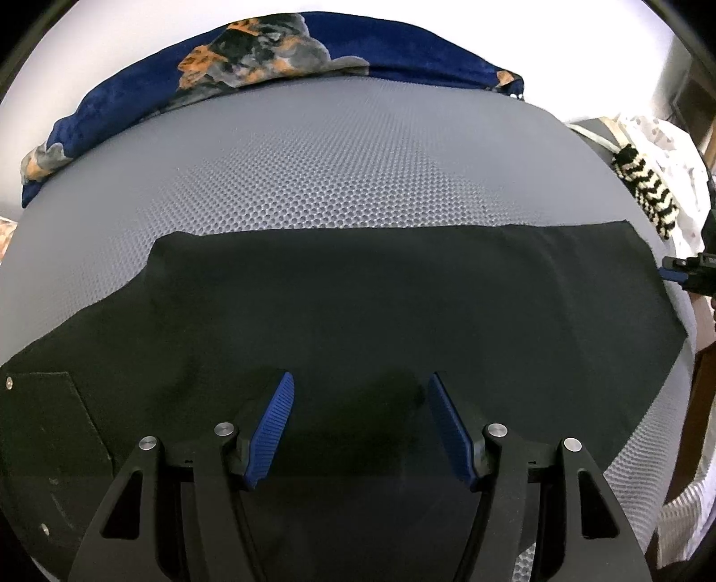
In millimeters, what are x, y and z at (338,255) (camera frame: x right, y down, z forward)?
(-13, -28, 165)

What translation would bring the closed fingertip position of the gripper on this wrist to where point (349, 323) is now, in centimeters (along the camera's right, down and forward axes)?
(-0.5, -2.3, 1.5)

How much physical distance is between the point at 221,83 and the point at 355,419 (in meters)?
0.45

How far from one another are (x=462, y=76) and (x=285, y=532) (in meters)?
0.61

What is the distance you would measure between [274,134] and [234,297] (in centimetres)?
19.2

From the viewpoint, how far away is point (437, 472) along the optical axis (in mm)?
109

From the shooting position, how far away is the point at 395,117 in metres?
0.27

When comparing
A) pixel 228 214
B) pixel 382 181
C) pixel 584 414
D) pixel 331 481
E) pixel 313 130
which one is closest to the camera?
pixel 331 481

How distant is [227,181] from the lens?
199 mm

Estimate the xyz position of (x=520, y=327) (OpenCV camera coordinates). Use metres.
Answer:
(0.101, 0.016, 0.153)

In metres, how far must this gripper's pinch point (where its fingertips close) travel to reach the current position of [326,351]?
0.02

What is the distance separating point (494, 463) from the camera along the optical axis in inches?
2.44

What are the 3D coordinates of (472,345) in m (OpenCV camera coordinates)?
(0.064, 0.025, 0.145)

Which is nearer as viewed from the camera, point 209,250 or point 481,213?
point 209,250

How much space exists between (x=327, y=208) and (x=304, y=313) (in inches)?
3.39

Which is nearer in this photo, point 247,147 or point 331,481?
point 331,481

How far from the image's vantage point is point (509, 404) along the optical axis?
131 mm

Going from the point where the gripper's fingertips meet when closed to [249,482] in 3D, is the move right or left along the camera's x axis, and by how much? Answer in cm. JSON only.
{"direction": "left", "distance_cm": 2.9}

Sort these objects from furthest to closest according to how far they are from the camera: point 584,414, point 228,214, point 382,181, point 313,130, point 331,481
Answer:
point 313,130, point 382,181, point 228,214, point 584,414, point 331,481

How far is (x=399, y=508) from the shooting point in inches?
3.94

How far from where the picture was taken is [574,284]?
177 mm

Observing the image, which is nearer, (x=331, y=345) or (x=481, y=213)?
(x=331, y=345)

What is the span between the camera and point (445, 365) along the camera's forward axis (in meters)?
0.14

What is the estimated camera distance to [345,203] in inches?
7.65

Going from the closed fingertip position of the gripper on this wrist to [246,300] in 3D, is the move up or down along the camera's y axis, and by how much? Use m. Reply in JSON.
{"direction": "up", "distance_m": 0.036}

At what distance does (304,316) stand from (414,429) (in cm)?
8.1

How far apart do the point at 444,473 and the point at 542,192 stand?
0.29 m
